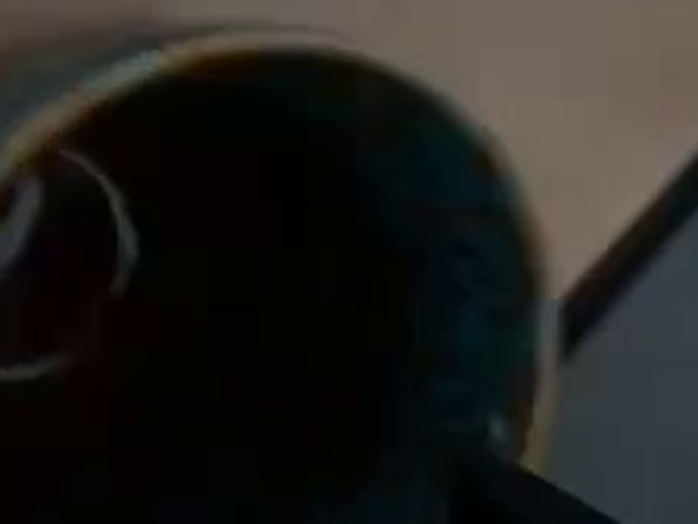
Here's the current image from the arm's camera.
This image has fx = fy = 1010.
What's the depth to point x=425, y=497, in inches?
6.6 inches
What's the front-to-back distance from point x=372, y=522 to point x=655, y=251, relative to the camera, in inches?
6.6 inches
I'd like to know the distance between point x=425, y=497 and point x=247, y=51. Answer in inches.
3.4 inches
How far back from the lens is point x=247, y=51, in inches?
4.5 inches
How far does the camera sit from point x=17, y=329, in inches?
8.7 inches
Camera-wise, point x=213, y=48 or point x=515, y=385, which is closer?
Point x=213, y=48
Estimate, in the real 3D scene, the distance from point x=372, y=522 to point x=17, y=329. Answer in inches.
3.8 inches
